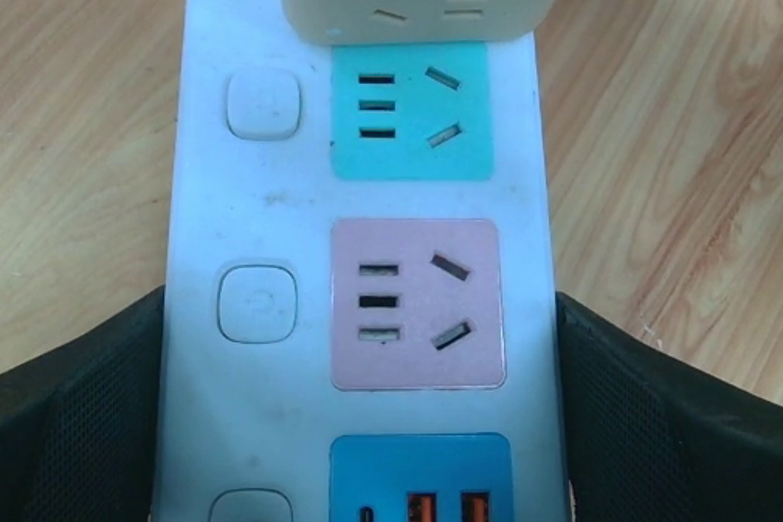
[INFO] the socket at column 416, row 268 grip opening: 3.2 cm
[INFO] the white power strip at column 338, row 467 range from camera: 12.0 cm
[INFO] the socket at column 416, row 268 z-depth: 13.0 cm
